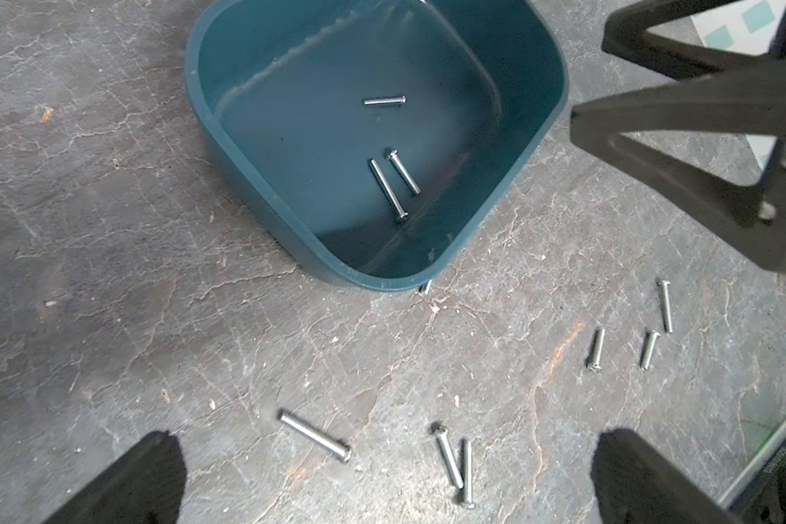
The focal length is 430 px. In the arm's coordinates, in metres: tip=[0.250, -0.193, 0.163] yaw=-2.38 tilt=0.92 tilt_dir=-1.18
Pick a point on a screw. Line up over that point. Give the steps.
Screw: pixel (335, 446)
Where the gripper would land: (258, 421)
Gap right in the image ≈ 0.041 m
Gap up in the image ≈ -0.012 m
Image right, in the arm's axes = (cos(yaw), sin(yaw)) = (cos(-2.38), sin(-2.38)) = (-0.724, -0.690)
Image up, in the arm's axes = (-sin(yaw), cos(yaw)) = (0.690, -0.724)
Move = gap right × image right + gap up × image up = 0.041 × (-0.724, -0.690) + (-0.012) × (0.690, -0.724) = (-0.038, -0.020) m
Goal = tip + move = (0.250, -0.193) + (-0.038, -0.020) = (0.212, -0.213) m
Distance to move = √((-0.038)² + (-0.020)²) = 0.043 m
Lined up already (within 0.02 m)? 0.043 ≥ 0.02, so no
